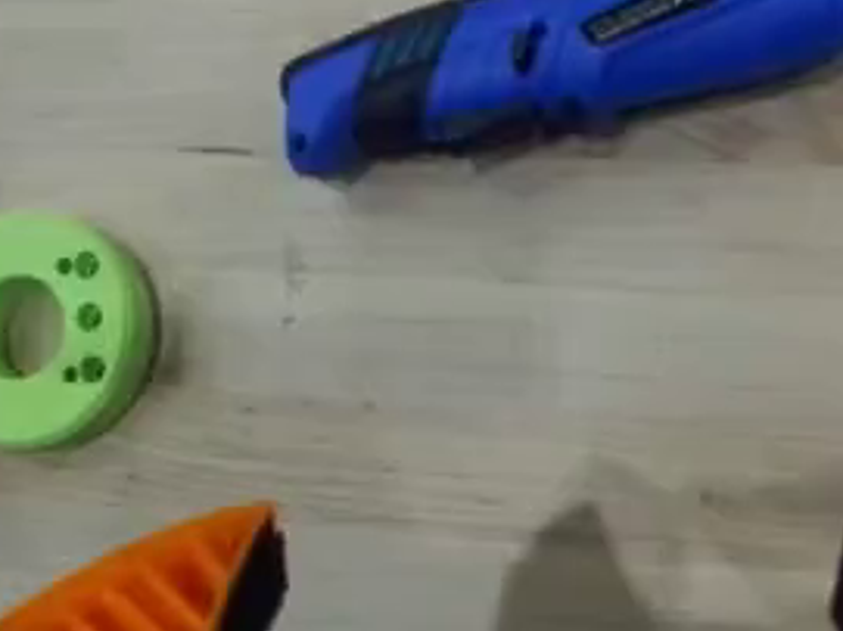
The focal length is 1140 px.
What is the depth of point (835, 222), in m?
0.386
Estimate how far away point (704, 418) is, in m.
0.388
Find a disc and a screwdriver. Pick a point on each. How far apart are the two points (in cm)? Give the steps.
Disc: at (38, 327), depth ≈ 43.2 cm
Screwdriver: at (577, 51), depth ≈ 36.3 cm
Gap in the image plane ≈ 21.6 cm
Depth gap = 43.2 − 36.3 = 6.9 cm
Distance = √(gap in the image plane² + depth gap²) = √(21.6² + 6.9²) = 22.7 cm
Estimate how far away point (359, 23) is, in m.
0.424
